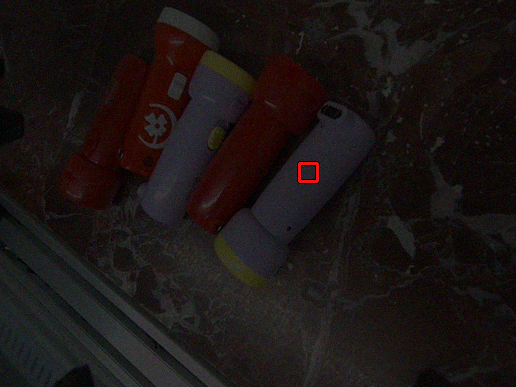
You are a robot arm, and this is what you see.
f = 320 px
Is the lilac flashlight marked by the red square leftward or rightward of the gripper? Right
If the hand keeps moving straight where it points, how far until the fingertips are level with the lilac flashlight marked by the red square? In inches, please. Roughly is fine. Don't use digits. Five inches
